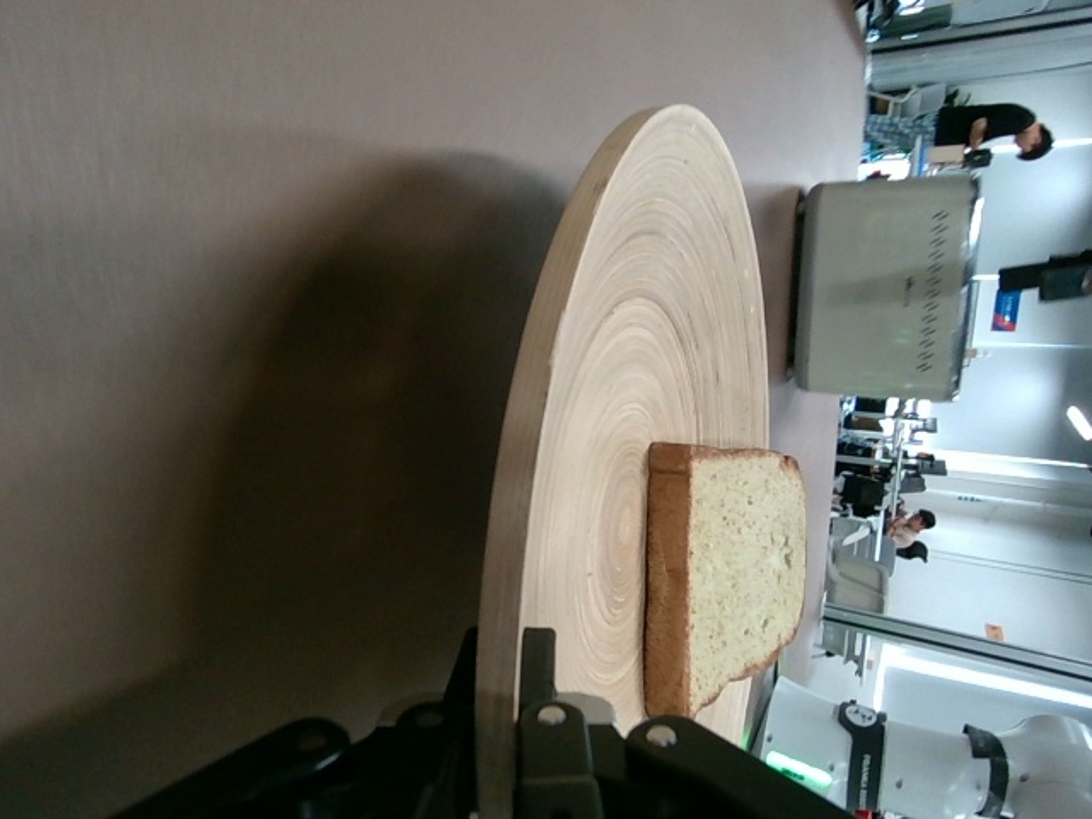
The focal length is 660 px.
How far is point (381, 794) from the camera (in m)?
0.091
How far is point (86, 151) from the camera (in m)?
0.122
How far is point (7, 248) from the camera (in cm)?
11.3
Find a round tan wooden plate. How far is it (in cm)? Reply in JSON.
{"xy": [642, 350], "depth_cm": 25.0}
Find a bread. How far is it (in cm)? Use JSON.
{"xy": [726, 507], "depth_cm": 29.8}
